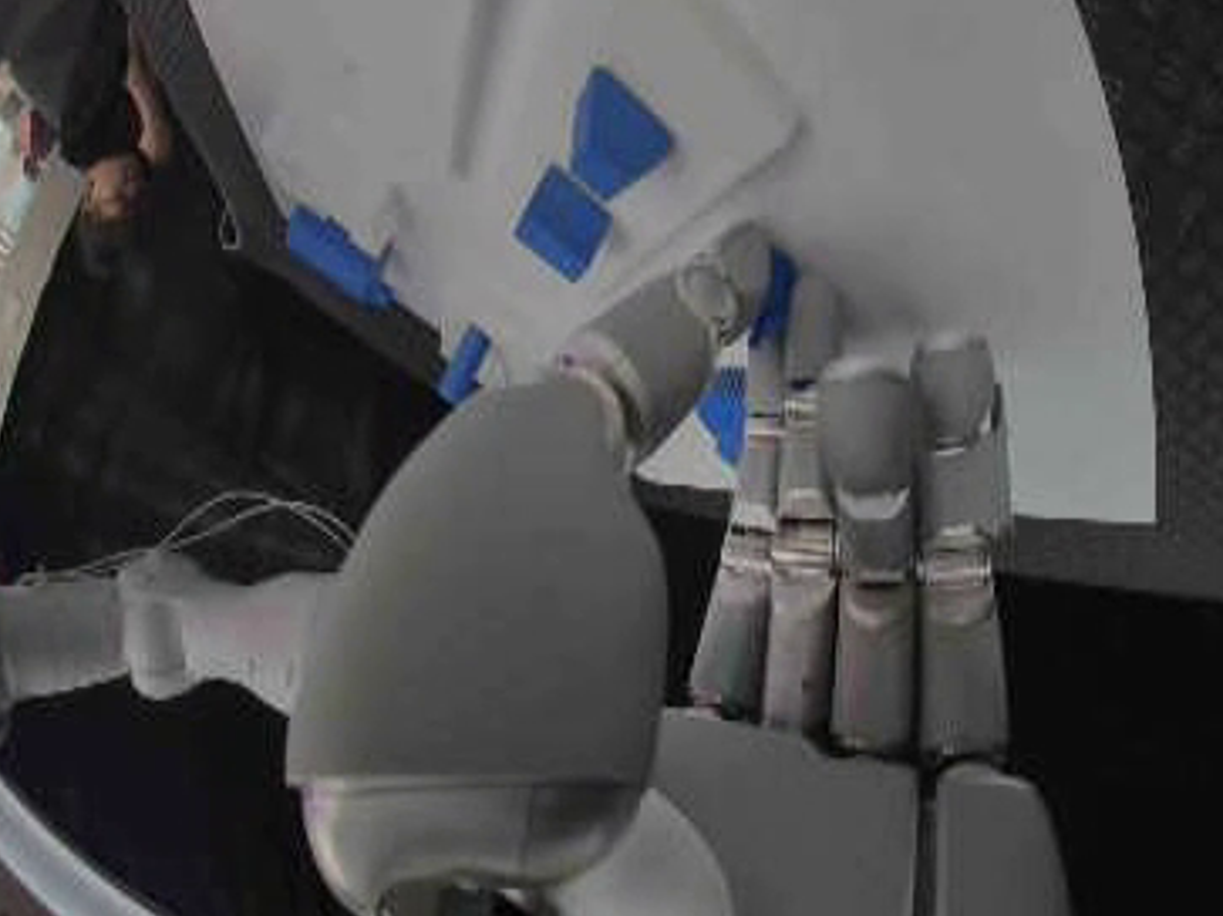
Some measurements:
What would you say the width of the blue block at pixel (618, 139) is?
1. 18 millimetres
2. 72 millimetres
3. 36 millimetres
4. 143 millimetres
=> 1. 18 millimetres
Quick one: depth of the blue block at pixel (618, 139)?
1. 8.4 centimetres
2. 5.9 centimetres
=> 1. 8.4 centimetres
